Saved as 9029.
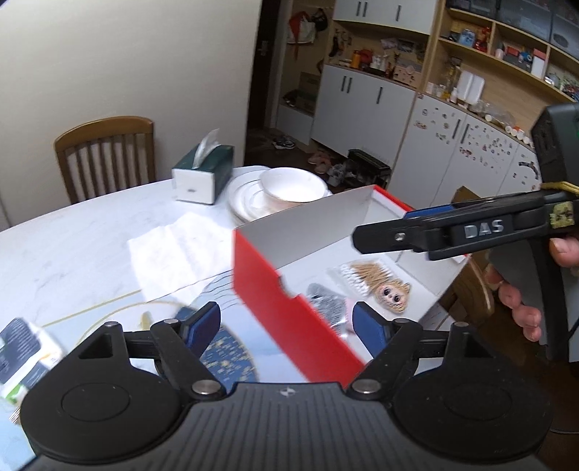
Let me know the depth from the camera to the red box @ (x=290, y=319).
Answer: Approx. 27.3 cm.
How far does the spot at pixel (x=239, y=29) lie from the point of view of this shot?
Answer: Approx. 96.3 cm.
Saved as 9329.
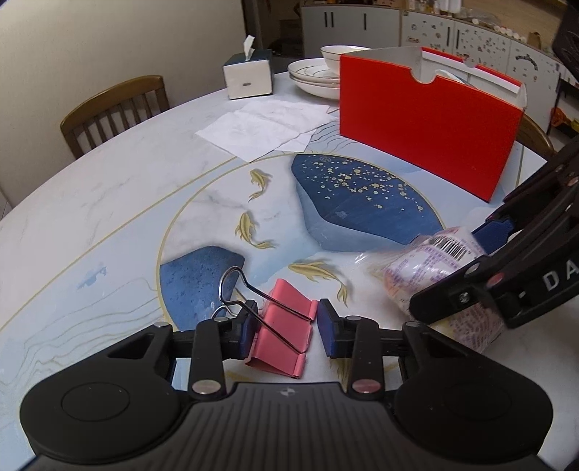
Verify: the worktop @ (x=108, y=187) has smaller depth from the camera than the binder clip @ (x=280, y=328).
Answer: No.
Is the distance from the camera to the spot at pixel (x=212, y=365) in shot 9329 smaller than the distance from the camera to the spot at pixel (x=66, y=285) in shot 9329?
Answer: Yes.
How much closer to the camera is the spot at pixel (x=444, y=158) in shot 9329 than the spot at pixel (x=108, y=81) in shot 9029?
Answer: 52.9 cm.
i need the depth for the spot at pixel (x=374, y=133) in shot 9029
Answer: Approx. 203.9 cm.
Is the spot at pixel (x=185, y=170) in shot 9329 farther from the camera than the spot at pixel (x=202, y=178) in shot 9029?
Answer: No.
